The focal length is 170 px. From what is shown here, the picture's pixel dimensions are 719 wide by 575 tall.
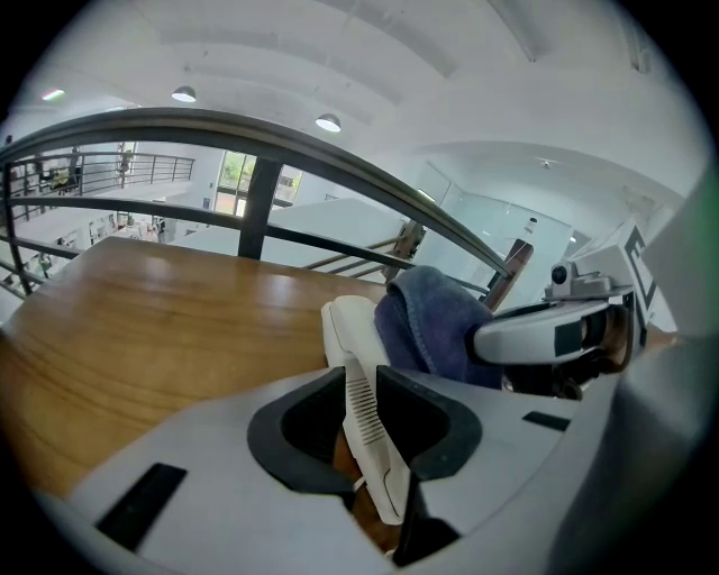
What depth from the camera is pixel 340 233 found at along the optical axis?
2.12 m

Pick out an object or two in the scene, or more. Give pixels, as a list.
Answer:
- curved metal railing [257, 139]

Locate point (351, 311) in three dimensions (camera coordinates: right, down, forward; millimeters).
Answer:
(-10, 24, 165)

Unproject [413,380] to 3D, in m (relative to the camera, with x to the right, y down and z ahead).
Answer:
(0.029, 0.051, 0.084)

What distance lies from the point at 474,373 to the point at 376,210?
2.54 m

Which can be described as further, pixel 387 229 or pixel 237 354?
pixel 387 229

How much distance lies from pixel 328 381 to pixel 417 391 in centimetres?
4.9

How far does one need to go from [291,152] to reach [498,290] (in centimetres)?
149.0

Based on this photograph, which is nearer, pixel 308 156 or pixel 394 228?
pixel 308 156

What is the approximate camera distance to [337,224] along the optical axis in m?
2.07

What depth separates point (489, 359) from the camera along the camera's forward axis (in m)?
0.09

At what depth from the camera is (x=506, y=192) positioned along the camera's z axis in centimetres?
324.6

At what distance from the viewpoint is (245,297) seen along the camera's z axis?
0.812ft

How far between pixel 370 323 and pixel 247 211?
1.342ft

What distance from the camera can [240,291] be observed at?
0.826ft

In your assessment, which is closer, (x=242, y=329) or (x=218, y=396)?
(x=218, y=396)

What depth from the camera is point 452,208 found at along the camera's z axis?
477.5 centimetres

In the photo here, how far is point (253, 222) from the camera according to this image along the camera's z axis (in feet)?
1.21
